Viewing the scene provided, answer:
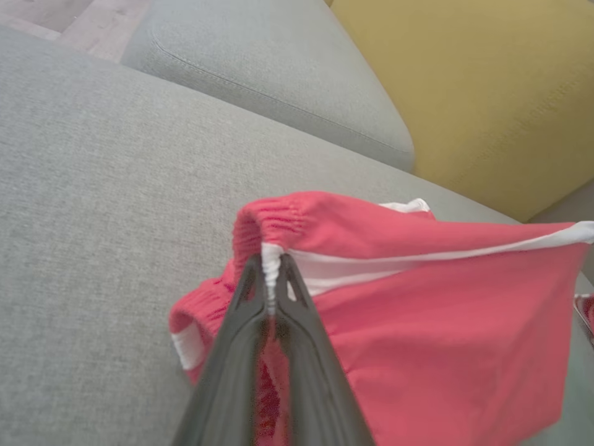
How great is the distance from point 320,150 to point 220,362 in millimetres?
306

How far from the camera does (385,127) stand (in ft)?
1.951

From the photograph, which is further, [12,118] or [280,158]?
[280,158]

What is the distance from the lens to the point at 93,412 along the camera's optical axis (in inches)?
4.24

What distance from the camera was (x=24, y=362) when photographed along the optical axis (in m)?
0.105

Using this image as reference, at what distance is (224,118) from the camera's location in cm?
29.6

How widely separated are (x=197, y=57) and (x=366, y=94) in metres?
0.333

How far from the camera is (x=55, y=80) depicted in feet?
0.708

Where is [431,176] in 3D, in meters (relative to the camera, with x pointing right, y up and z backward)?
(0.280, 0.097, -0.661)

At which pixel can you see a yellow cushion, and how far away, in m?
(493,93), 0.579 m

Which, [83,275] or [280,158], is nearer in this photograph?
[83,275]

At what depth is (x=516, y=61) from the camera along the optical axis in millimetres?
557

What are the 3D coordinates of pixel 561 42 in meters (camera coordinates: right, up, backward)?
(0.426, 0.291, -0.511)

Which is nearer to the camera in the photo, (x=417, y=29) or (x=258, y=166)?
(x=258, y=166)

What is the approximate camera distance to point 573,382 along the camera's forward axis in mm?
288

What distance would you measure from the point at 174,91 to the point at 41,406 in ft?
0.893

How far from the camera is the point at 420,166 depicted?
2.251ft

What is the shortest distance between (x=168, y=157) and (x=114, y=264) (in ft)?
0.319
